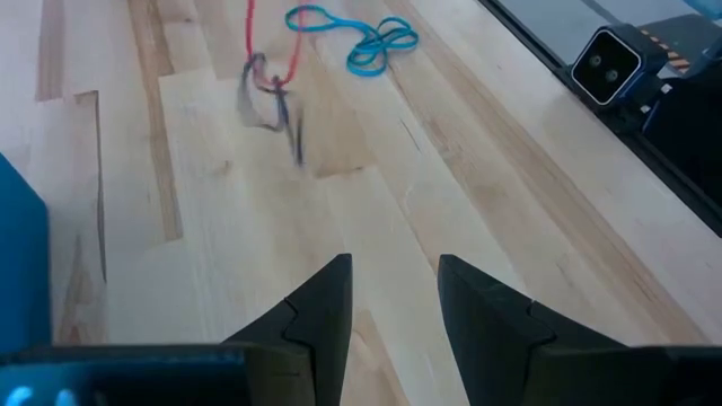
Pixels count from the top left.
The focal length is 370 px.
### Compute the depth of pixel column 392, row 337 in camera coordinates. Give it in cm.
I'd say 19.4 cm.

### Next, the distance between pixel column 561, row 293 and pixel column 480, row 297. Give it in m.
Around 0.166 m, point to point.

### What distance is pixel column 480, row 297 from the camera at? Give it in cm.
7.7 cm.

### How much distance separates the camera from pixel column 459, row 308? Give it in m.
0.089 m or so.

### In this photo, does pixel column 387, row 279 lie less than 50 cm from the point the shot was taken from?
yep

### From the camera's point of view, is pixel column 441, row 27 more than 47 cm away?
nope

